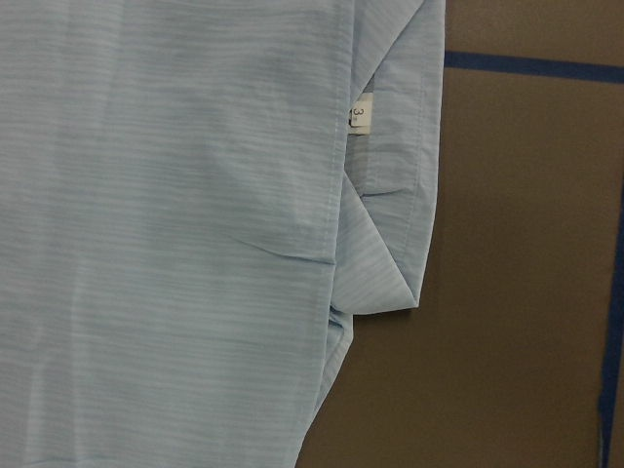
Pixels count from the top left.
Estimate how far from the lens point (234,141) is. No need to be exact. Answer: approximately 274 millimeters
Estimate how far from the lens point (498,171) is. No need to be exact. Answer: approximately 264 millimeters
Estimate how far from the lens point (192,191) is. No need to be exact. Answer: approximately 276 millimeters
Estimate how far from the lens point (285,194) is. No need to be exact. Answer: approximately 271 millimeters
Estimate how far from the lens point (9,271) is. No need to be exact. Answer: approximately 281 millimeters
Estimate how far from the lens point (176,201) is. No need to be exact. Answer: approximately 276 millimeters
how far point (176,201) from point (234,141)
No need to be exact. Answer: approximately 51 millimeters
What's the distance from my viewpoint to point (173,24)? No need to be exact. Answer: approximately 281 millimeters
